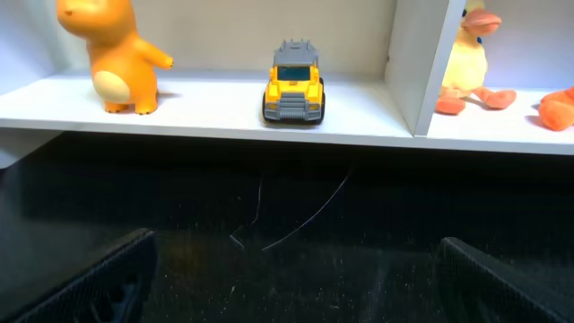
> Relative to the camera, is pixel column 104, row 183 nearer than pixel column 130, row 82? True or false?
false
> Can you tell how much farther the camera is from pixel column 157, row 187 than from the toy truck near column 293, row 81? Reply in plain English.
From the viewpoint, pixel column 157, row 187 is farther than the toy truck near column 293, row 81 by approximately 8.8 cm.
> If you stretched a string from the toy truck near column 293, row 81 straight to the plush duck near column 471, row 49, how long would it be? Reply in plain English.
As the crow flies, the toy truck near column 293, row 81 to the plush duck near column 471, row 49 is 20.5 cm.
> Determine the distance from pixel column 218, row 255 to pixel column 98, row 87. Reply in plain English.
The estimated distance from pixel column 98, row 87 to pixel column 218, row 255 is 22.2 cm.
